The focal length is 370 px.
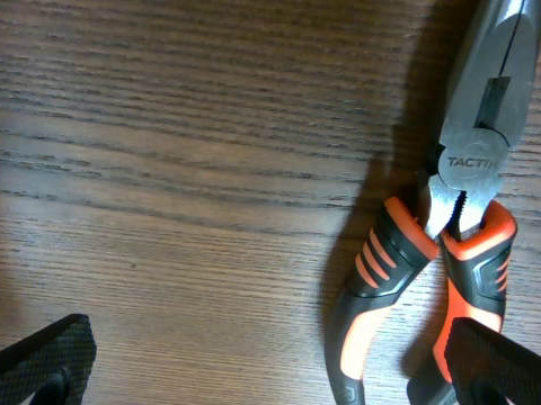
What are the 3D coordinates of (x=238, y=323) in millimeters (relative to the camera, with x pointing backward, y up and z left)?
(-138, -46, 12)

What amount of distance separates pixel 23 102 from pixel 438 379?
161 millimetres

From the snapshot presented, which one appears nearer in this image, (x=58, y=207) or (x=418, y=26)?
(x=418, y=26)

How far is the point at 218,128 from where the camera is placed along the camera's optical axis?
0.327 feet

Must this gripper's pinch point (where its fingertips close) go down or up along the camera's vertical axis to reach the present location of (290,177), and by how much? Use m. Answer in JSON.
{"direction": "up", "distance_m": 0.042}

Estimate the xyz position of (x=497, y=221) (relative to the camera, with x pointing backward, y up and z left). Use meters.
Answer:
(-0.095, -0.005, -0.059)

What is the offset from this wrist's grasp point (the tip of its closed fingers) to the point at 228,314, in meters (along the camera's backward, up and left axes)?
(-0.041, -0.007, 0.015)

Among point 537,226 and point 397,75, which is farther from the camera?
point 537,226

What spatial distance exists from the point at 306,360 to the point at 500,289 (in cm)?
7.8

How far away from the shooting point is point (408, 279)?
10.2 cm

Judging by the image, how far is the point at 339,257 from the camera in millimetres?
120

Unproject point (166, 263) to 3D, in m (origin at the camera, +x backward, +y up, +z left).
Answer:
(-0.125, -0.021, 0.036)

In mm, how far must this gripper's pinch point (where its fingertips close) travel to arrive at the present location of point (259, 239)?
32

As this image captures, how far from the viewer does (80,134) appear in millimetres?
102

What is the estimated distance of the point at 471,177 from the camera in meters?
0.089

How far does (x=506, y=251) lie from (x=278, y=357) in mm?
92

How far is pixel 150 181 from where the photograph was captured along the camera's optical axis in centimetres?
10.9

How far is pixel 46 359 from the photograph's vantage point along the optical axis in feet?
0.250

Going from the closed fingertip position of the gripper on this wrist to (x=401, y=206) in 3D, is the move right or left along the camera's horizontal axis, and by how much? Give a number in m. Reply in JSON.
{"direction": "right", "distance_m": 0.036}

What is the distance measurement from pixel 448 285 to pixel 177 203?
94 millimetres

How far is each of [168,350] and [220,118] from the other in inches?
3.96

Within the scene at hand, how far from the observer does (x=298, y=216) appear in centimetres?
11.3

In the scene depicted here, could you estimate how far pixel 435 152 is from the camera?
0.089 metres

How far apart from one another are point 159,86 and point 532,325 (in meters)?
0.151
